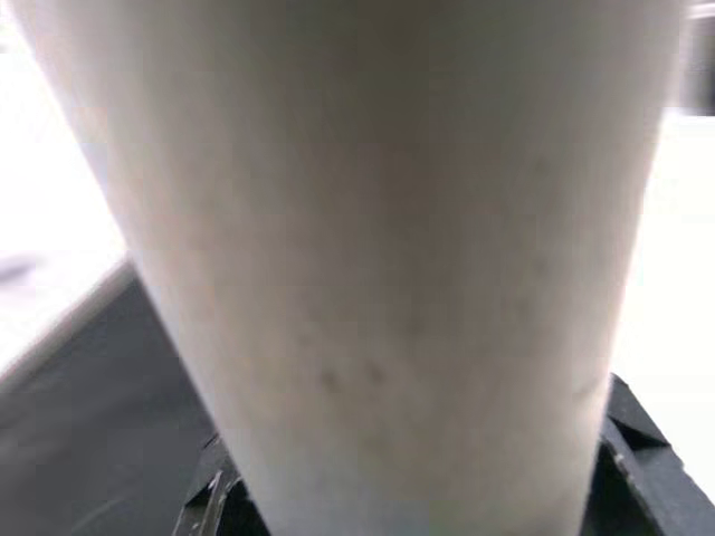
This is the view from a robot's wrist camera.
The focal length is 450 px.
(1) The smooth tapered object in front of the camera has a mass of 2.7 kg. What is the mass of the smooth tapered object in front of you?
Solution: It is 2.7 kg.
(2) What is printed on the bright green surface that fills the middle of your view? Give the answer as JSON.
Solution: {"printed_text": null, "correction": "The surface in the middle is a dull grey-beige, not bright green, and no printing is visible on it."}
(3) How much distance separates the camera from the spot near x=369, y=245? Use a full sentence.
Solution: The z-distance from the camera to the spot near x=369, y=245 is 43 millimeters.
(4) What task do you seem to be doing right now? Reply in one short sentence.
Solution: I seem to be holding or closing in on something right in front of the camera, but the exact task isn't clear.
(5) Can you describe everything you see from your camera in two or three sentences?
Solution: A blurry, smooth surface that narrows toward the bottom takes up most of the view, with a few faint dark smudges on it. Black angular parts, likely my gripper, show at the lower edges on both sides. Behind them are a dark grey area at the lower left and very bright, washed-out areas to the left and right.
